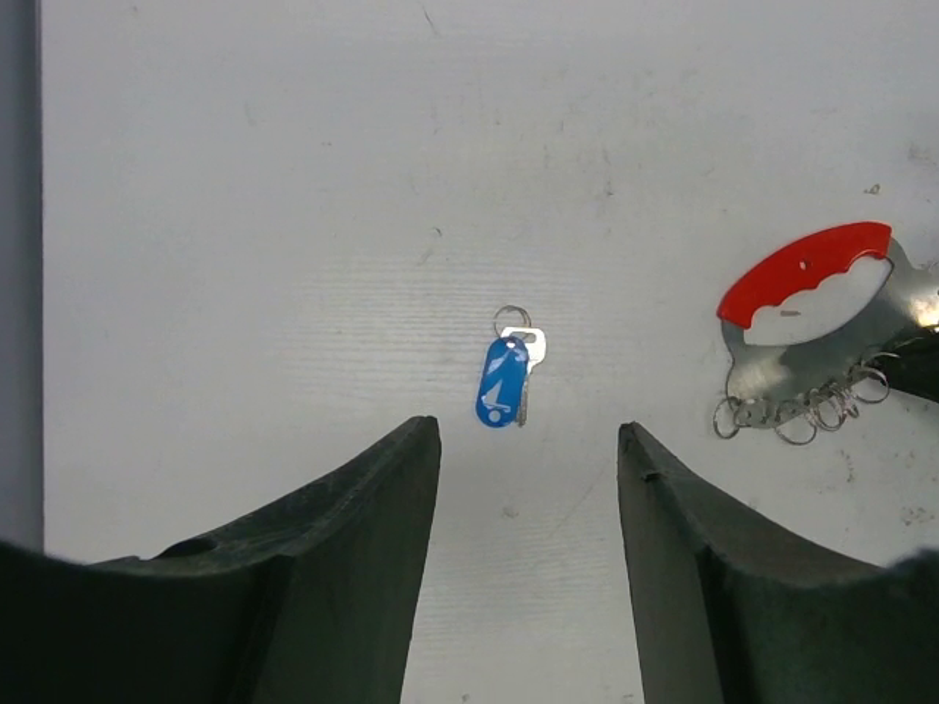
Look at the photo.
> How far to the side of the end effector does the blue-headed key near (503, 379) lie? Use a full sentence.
I need to move sideways to line up with the blue-headed key near (503, 379), and the move is 0.8 inches to the left.
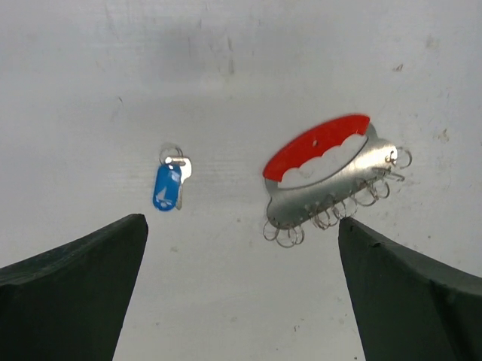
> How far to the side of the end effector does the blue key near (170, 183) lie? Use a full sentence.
I need to move sideways to line up with the blue key near (170, 183), and the move is 2.9 inches to the left.
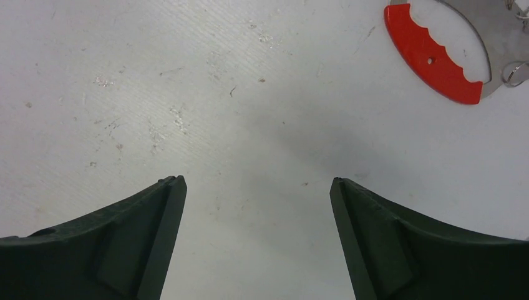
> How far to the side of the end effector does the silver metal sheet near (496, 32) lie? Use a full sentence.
I need to move sideways to line up with the silver metal sheet near (496, 32), and the move is 7.9 inches to the right.
